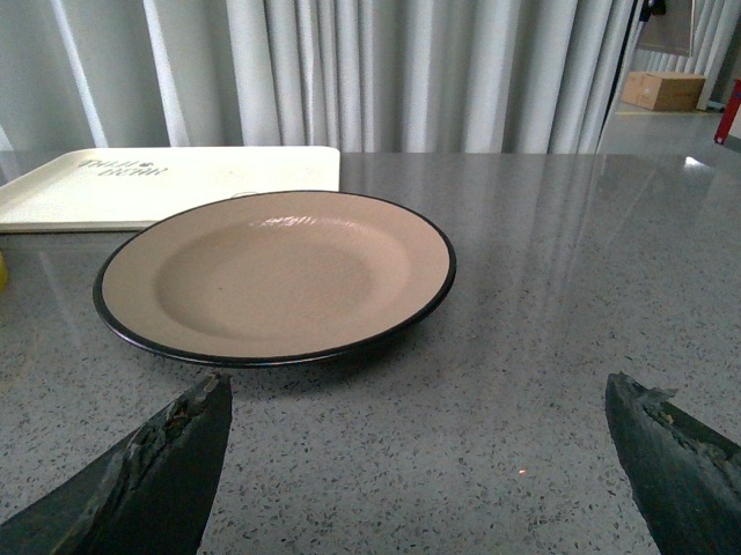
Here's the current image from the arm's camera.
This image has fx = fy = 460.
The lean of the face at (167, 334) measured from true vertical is 67°.
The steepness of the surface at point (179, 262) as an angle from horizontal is 37°.
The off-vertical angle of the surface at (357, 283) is 78°.
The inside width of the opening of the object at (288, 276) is 204 mm.
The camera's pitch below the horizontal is 29°.
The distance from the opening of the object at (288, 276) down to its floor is 35 mm.
